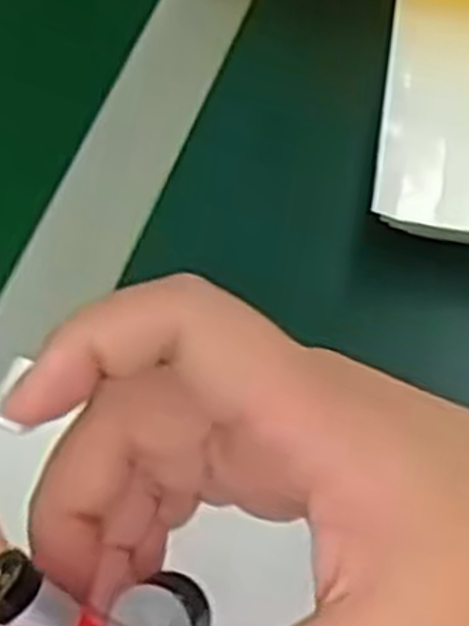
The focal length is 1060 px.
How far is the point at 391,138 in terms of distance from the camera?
395 millimetres

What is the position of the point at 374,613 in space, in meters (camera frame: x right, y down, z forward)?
(0.030, 0.063, 0.227)

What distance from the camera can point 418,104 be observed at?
41.0cm

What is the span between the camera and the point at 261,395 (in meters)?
0.223

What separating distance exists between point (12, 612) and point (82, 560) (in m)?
0.037

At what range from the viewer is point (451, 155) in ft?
1.305

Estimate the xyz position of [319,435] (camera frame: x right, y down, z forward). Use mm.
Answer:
(18, 26, 224)

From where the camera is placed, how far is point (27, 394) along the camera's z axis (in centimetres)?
22.9

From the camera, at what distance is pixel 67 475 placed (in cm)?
25.1

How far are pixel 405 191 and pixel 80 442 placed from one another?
0.181 meters

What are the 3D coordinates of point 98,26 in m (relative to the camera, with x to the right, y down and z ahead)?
(-0.091, -0.193, 0.705)

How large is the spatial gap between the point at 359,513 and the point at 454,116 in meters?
0.225

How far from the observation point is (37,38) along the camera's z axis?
687 mm

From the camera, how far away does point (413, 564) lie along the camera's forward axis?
22.9 centimetres

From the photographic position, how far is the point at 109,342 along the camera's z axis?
0.226 meters
